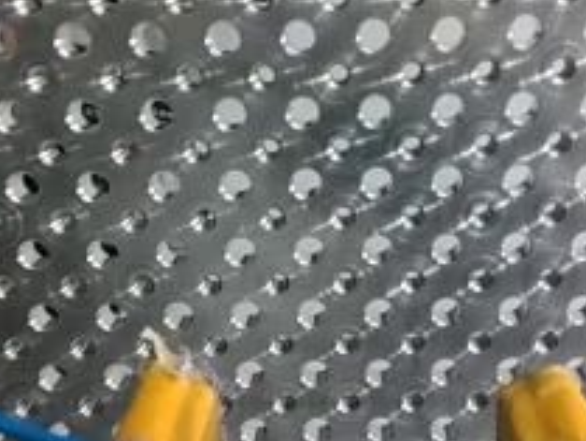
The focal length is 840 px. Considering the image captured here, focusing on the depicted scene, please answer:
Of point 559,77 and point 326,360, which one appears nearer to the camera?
point 559,77

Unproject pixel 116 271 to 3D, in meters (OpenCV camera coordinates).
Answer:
(-0.052, 0.015, 0.252)

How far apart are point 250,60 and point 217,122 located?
0.019m

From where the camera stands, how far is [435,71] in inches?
9.00

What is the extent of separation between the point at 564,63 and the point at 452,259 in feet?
0.205

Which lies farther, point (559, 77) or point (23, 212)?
point (23, 212)

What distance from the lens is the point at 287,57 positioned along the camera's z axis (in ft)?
0.756

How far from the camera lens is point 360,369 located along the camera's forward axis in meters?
0.256

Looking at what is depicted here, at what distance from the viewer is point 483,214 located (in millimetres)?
243

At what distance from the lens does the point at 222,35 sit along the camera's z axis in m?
0.230

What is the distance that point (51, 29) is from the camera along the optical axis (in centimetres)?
23.3

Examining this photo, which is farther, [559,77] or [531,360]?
[531,360]

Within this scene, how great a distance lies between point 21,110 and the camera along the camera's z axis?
0.241 m

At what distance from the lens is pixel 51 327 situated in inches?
10.22

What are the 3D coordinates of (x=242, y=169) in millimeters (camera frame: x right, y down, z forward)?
(-14, -14, 241)

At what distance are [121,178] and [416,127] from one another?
0.084 m

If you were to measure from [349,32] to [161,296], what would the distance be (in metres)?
0.094

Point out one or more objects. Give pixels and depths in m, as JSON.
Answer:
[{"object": "perforated metal table", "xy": [452, 116], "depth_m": 0.233}]
